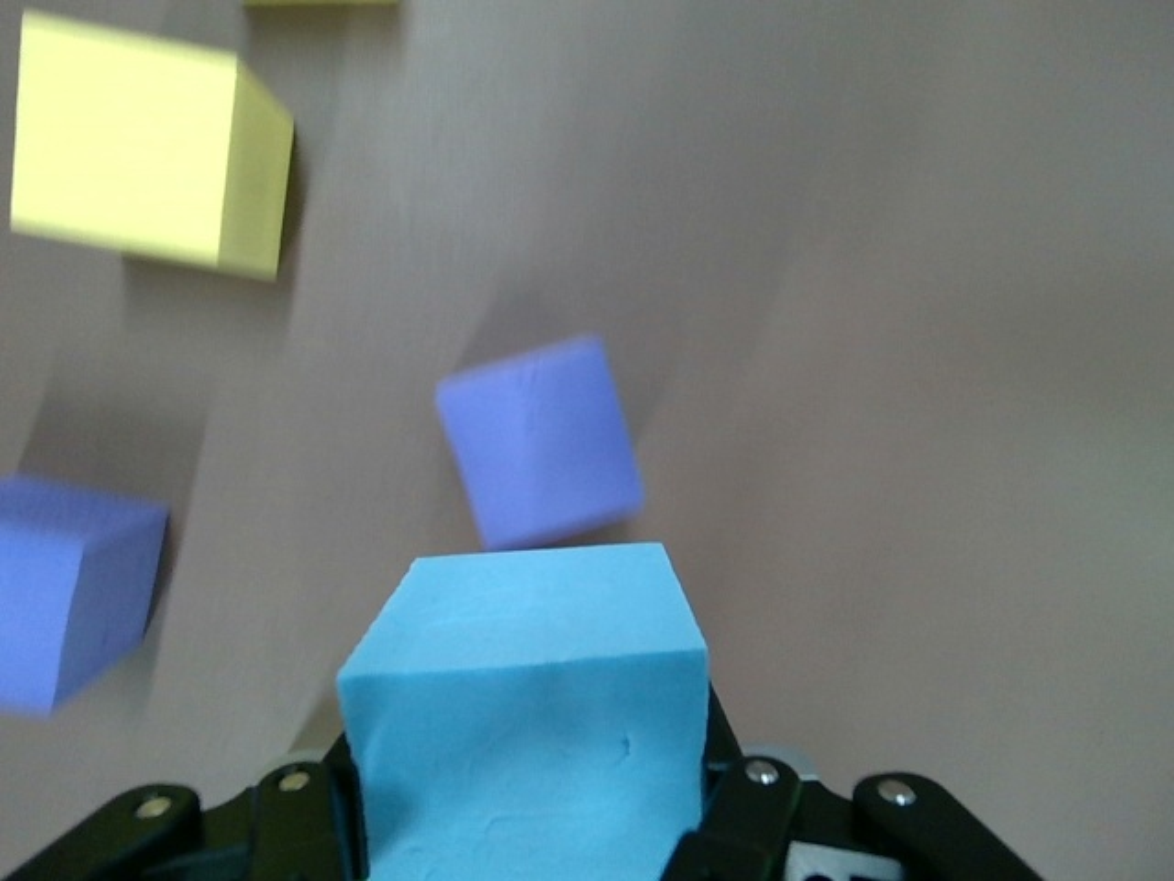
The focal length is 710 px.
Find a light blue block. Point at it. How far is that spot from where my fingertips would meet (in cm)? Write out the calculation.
Where the fingertips would meet: at (544, 702), depth ≈ 16.4 cm
Light blue block: at (523, 692), depth ≈ 11.5 cm
Forward = object depth − fingertip depth = 11.5 − 16.4 = -4.9 cm
Right of the fingertips ≈ 0.0 cm
Down from the fingertips ≈ -1.9 cm
Distance = √(forward² + right² + down²) = √((-4.9)² + 0.0² + (-1.9)²) = 5.3 cm
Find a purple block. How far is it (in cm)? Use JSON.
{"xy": [79, 549], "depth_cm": 23.7}
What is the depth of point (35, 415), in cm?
28.0
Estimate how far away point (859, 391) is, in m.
0.319
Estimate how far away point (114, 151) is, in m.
0.215
